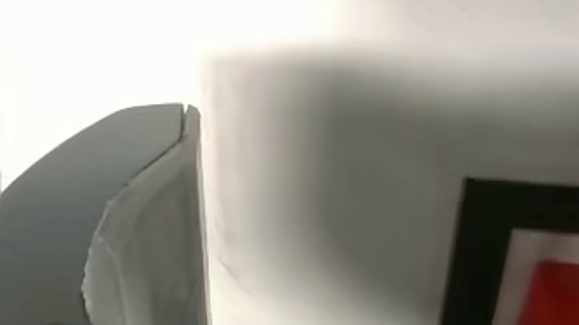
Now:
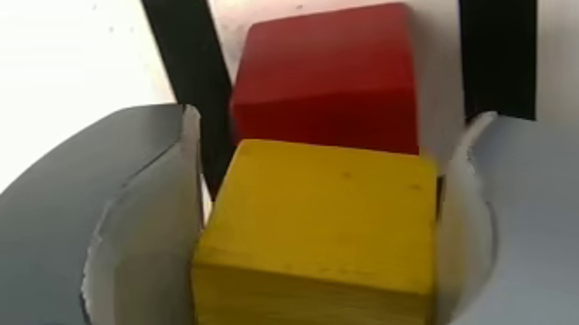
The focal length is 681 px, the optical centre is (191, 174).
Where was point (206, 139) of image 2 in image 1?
out of view
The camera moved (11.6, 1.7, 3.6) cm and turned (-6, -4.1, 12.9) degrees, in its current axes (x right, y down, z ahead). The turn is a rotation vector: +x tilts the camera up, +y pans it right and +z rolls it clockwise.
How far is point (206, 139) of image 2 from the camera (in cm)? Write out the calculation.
Match in image 1: out of view, so can't triangulate
Depth ~ 20.8 cm
